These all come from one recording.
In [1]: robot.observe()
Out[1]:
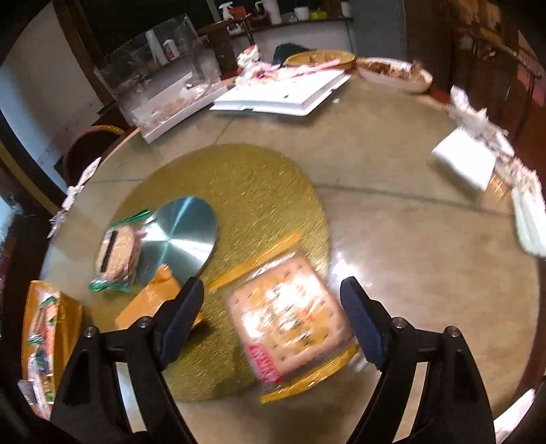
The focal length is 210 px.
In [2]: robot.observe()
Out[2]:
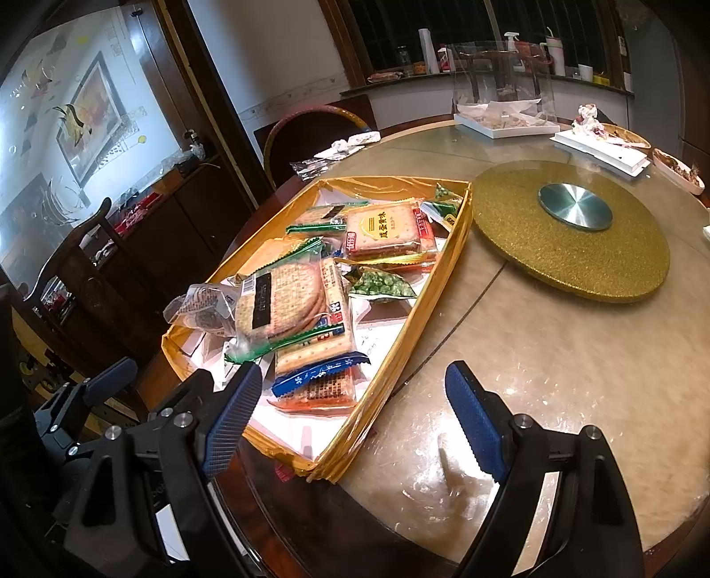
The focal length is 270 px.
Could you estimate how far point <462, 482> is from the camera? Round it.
15cm
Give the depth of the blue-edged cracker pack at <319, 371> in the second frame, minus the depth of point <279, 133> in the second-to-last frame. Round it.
-13cm
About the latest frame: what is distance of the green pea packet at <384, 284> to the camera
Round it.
21cm
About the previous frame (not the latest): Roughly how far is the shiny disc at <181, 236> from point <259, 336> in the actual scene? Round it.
14cm
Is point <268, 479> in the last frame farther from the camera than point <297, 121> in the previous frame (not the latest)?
no
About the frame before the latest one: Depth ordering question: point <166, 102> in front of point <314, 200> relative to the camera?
no
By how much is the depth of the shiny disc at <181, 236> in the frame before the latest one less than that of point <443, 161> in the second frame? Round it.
28cm
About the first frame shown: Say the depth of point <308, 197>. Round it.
20cm
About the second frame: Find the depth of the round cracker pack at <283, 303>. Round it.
19cm
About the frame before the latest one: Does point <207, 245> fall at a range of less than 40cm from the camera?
yes
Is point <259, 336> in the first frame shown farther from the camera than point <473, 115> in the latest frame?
no
